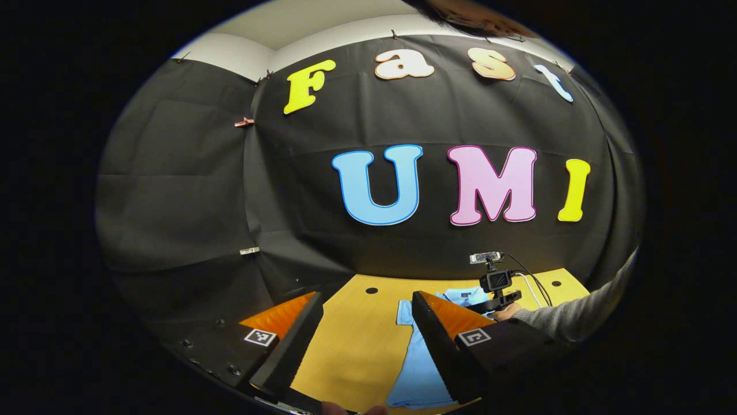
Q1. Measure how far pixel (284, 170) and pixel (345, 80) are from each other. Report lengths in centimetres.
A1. About 55.5 centimetres

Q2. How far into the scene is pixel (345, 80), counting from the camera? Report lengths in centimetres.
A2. About 61.6 centimetres

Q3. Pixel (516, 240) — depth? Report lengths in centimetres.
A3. About 57.0 centimetres

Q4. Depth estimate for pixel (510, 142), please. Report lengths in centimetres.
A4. About 49.1 centimetres

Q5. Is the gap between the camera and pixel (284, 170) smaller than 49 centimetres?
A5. No

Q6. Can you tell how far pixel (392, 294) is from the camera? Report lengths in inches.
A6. About 27.8 inches

